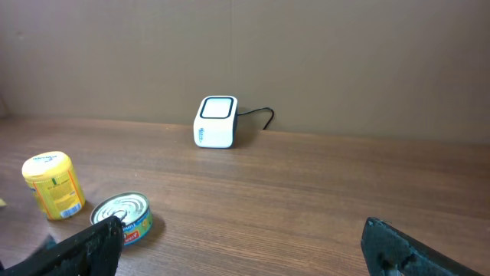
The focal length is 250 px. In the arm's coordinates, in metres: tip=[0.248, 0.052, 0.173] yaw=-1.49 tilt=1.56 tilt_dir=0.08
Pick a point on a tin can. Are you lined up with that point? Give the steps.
Tin can: pixel (48, 171)
Going straight down, the gripper lands: below the image
Offset right in the image ≈ -0.270 m
Offset up in the image ≈ 0.211 m
Image right, in the arm's axes = (cos(yaw), sin(yaw)) = (cos(-1.49), sin(-1.49)) = (0.081, -0.997)
Image up, in the arm's axes = (-sin(yaw), cos(yaw)) = (0.997, 0.081)
Move = offset right × image right + offset up × image up = -0.270 × (0.081, -0.997) + 0.211 × (0.997, 0.081) = (0.188, 0.286) m
New position = tip + move = (0.248, 0.052) + (0.188, 0.286) = (0.436, 0.338) m
Length of the move = √(0.188² + 0.286²) = 0.342 m
Lined up (within 0.02 m)? 0.342 ≥ 0.02, so no
